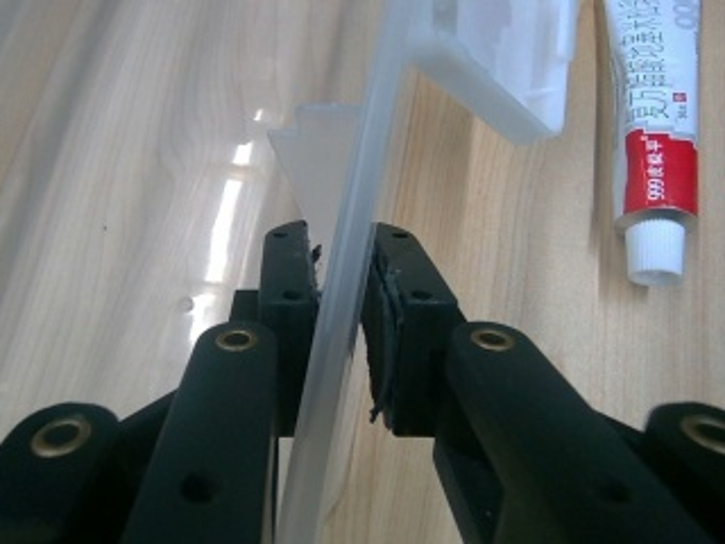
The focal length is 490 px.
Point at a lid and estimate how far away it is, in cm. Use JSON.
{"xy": [655, 234], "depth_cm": 14.5}
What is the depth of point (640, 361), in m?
0.151
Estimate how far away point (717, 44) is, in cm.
17.7
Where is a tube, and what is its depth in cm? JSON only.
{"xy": [653, 26], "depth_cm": 16.9}
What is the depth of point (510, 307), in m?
0.164
